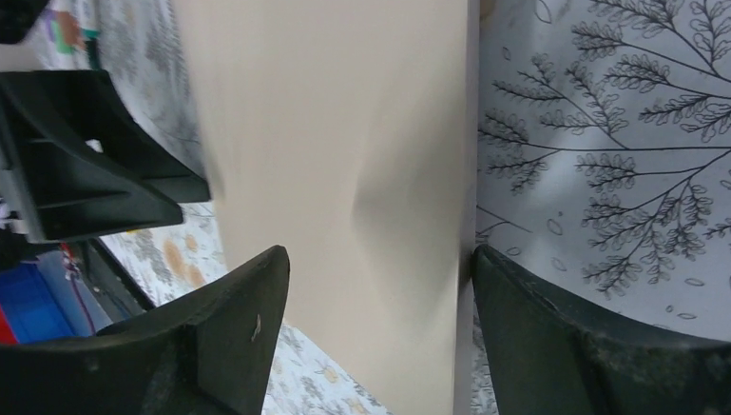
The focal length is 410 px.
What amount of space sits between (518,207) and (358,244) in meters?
0.087

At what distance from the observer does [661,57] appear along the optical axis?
0.116 metres

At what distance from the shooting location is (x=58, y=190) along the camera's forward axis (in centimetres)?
25.2

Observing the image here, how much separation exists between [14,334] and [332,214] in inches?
38.89

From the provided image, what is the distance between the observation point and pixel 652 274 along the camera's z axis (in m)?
0.134

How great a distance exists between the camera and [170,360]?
0.226 ft

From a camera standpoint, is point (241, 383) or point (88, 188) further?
point (88, 188)

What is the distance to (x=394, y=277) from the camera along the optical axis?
0.667 feet

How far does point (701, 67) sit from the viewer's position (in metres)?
0.111

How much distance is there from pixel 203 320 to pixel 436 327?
0.425 ft

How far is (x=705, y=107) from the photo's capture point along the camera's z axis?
0.369 feet

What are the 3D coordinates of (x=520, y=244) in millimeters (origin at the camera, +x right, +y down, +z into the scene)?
(63, 15, 164)

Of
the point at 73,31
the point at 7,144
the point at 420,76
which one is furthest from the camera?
the point at 73,31

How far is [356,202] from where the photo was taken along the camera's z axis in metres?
0.208

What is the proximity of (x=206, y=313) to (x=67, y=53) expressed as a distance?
1.558ft

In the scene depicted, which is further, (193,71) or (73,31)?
(73,31)

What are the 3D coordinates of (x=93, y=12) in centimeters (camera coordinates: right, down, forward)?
(-23.6, -16.9, 36.1)

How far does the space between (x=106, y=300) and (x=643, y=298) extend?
68.9cm

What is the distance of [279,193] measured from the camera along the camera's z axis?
0.256m

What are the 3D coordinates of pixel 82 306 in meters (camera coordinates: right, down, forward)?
(-0.523, 0.184, 0.775)

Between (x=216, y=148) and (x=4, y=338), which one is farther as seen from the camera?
(x=4, y=338)

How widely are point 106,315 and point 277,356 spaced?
0.460 metres

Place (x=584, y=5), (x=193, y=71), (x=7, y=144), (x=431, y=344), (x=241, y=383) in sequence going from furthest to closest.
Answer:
1. (x=193, y=71)
2. (x=7, y=144)
3. (x=431, y=344)
4. (x=584, y=5)
5. (x=241, y=383)
